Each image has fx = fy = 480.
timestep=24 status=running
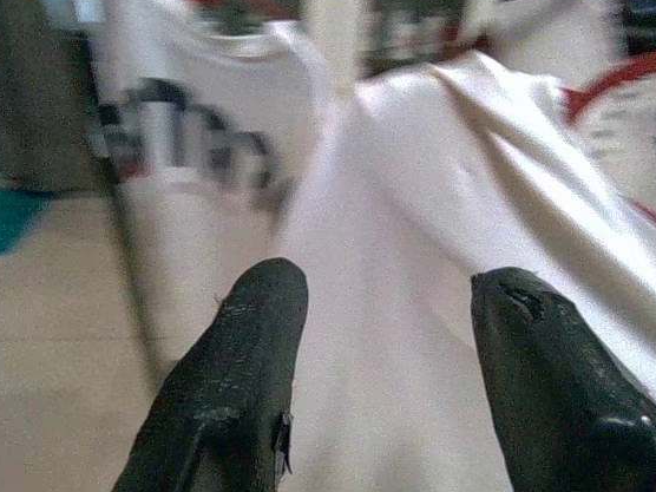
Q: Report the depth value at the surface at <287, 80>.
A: About 46 cm.
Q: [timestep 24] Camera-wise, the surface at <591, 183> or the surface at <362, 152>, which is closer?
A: The surface at <591, 183>.
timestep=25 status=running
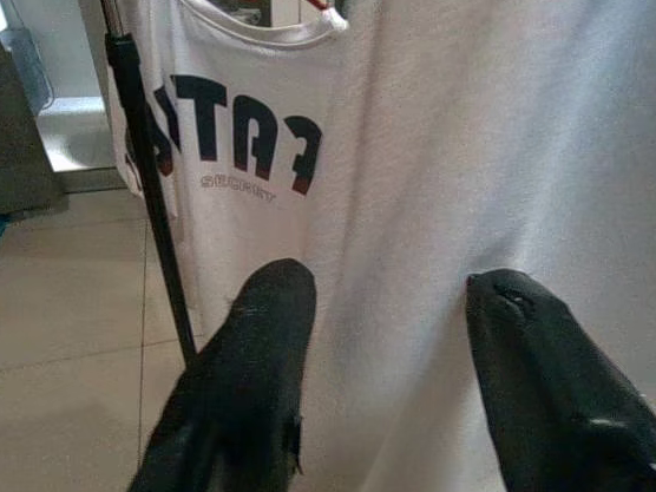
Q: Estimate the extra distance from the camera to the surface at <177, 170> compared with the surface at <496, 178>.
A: About 54 cm.
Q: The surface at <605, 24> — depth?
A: About 8 cm.
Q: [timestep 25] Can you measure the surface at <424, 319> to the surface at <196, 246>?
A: About 64 cm.
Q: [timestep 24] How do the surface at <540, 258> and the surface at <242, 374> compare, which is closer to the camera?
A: The surface at <242, 374>.
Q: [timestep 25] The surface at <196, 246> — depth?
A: About 70 cm.
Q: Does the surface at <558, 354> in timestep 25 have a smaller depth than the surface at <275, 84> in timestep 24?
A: Yep.
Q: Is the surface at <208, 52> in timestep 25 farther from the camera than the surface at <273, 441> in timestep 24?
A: Yep.
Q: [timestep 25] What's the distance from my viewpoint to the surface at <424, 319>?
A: About 10 cm.
